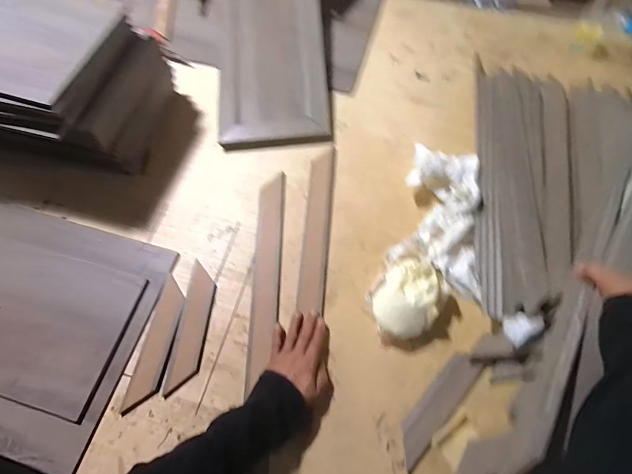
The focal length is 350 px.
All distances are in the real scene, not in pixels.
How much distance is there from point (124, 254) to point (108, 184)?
0.556ft

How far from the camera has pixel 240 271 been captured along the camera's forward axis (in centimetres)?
62.4

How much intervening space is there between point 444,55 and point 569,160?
0.366m

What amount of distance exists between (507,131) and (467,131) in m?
0.078

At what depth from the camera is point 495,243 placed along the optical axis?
23.18 inches

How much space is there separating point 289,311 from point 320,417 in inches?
6.60

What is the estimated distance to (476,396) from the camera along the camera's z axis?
543mm

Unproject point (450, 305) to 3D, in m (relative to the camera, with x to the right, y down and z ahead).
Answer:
(0.236, 0.120, 0.611)

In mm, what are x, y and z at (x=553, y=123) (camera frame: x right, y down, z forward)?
(478, -229, 701)

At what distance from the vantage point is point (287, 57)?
2.522ft

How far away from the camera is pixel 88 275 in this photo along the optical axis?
1.966ft

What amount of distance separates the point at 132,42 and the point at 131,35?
11mm

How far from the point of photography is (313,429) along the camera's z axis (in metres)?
0.524

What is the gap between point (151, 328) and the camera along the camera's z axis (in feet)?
1.902

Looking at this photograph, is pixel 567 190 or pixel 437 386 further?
pixel 567 190

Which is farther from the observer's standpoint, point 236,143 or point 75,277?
point 236,143

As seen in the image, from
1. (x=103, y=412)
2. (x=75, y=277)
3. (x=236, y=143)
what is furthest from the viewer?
(x=236, y=143)

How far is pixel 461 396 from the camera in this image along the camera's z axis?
1.774 ft

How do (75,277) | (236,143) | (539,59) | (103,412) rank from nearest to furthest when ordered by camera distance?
(103,412) → (75,277) → (236,143) → (539,59)

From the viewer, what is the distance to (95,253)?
0.610 meters

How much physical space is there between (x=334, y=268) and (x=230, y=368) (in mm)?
239

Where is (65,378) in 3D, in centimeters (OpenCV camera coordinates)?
(-38.5, 21.8, 53.6)

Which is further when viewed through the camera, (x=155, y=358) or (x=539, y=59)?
(x=539, y=59)
